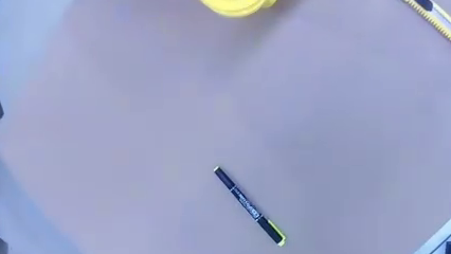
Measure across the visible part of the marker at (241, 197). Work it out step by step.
Actual span: about 13.4 cm
Endpoints: (214, 169), (284, 243)
Span in the image = sqrt((284 - 214)^2 + (243 - 169)^2) = 102 px
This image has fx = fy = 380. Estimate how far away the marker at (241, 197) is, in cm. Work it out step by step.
Depth = focal length * actual span / span in the image = 380 * 13.4 / 102 = 49.9 cm
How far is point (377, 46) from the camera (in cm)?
42.9
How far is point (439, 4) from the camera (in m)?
0.402
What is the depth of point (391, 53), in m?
0.428
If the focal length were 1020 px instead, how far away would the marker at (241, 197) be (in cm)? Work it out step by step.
Depth = focal length * actual span / span in the image = 1020 * 13.4 / 102 = 134.0 cm
